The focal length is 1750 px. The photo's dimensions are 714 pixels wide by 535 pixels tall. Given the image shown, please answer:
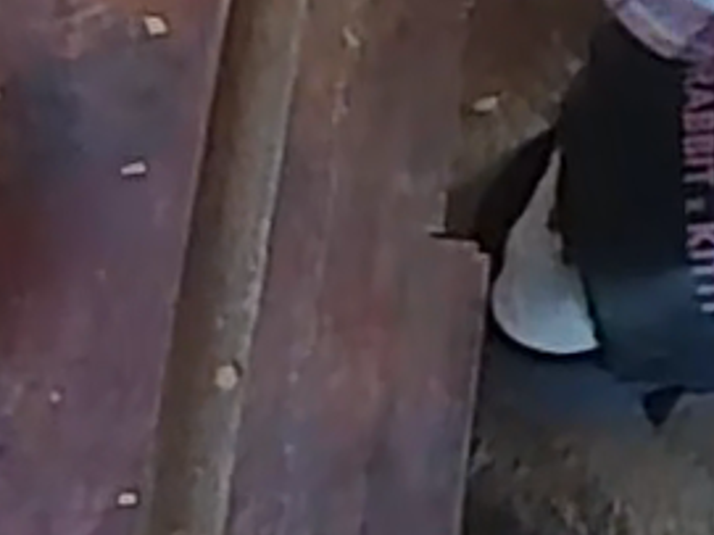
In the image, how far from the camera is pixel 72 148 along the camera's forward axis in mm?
442

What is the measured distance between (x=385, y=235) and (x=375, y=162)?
19mm

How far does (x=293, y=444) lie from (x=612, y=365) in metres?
0.171

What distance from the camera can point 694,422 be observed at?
589 mm

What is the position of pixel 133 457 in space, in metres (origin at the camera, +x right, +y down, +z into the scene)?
(-0.052, 0.045, 0.419)

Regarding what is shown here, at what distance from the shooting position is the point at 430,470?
1.343 ft

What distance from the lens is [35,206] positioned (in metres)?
0.437

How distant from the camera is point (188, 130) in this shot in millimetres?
444

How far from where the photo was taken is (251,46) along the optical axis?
1.489 feet

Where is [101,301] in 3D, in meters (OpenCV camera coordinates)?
(-0.061, 0.008, 0.433)

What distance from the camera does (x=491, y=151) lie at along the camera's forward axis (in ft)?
2.048

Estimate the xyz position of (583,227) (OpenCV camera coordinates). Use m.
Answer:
(0.072, -0.013, 0.555)

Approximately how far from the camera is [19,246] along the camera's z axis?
0.436 meters

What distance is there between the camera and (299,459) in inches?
16.33
